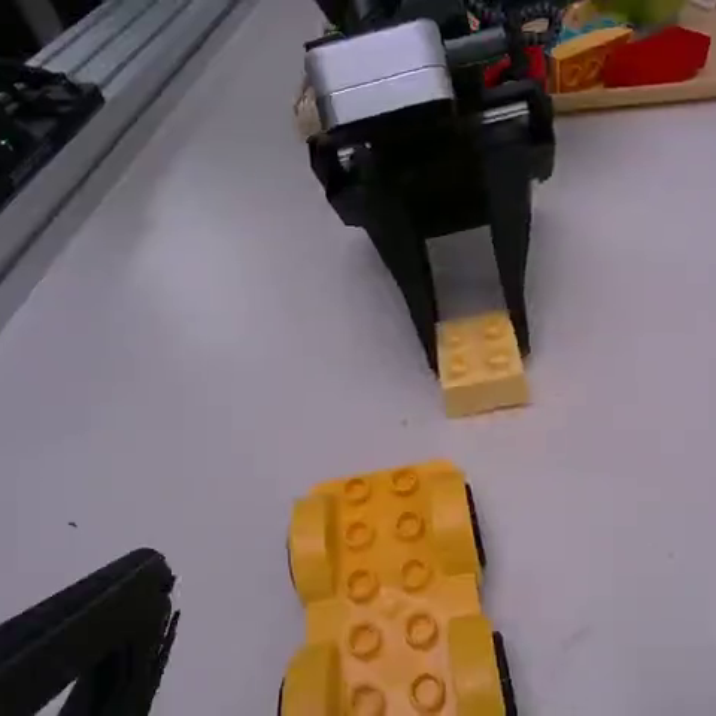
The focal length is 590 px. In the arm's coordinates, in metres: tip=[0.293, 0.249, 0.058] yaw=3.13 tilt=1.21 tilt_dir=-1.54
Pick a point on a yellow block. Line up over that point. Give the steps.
Yellow block: at (481, 361)
Going straight down, the gripper lands at: (480, 690)
Error right in the picture ≈ 0.004 m
Error up in the picture ≈ 0.118 m
Picture right, in the arm's axes = (cos(yaw), sin(yaw)) = (cos(3.13), sin(3.13)) = (-1.000, 0.012)
Picture up, in the arm's axes = (-sin(yaw), cos(yaw)) = (-0.012, -1.000)
Move = error right × picture right + error up × picture up = 0.004 × (-1.000, 0.012) + 0.118 × (-0.012, -1.000) = (-0.005, -0.118) m
New position = tip + move = (0.293, 0.249) + (-0.005, -0.118) = (0.288, 0.131) m
Length of the move = √((-0.005)² + (-0.118)²) = 0.118 m
Already lined up (within 0.02 m)? 0.118 ≥ 0.02, so no
